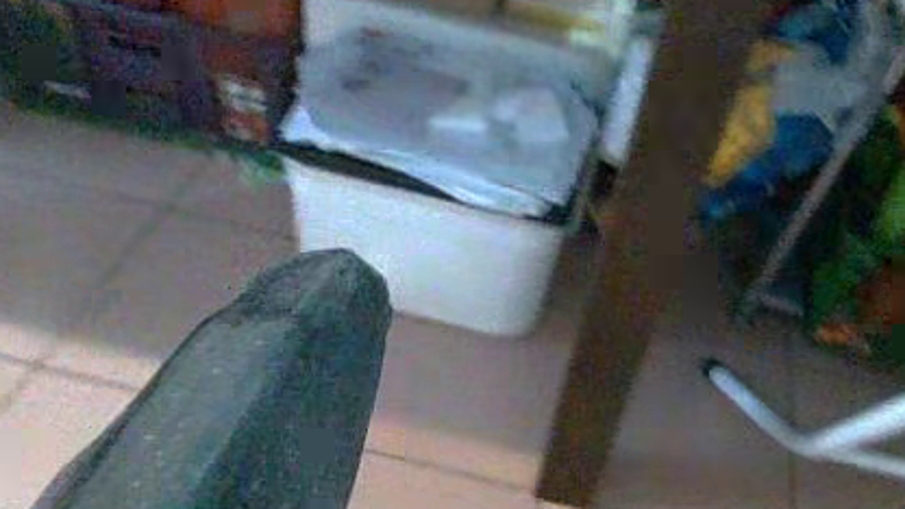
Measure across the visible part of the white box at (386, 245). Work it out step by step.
Actual span: about 29.8 cm
Opposite edges: (297, 224), (549, 284)
Apparent span = sqrt((549 - 297)^2 + (284 - 224)^2) = 259 px
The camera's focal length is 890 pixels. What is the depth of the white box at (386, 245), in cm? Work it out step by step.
Depth = focal length * actual span / apparent span = 890 * 29.8 / 259 = 102.4 cm
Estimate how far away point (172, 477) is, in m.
0.06
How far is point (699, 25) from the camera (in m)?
0.57
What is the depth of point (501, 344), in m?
1.08
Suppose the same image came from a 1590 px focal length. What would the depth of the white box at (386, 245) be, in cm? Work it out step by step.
Depth = focal length * actual span / apparent span = 1590 * 29.8 / 259 = 182.9 cm
